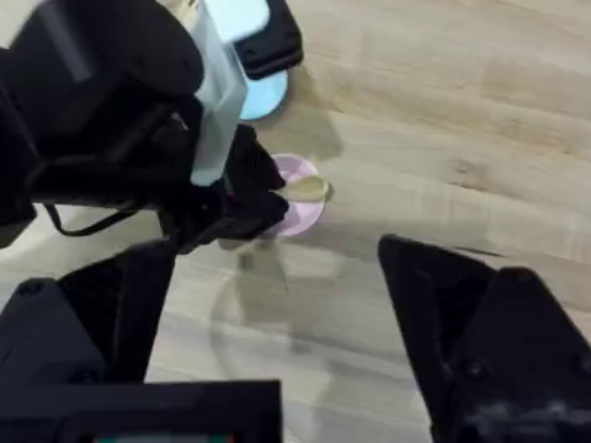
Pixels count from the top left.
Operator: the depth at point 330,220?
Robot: roughly 43.9 centimetres
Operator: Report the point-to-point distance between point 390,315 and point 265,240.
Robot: roughly 14.0 centimetres
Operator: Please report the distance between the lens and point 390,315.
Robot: roughly 43.8 centimetres
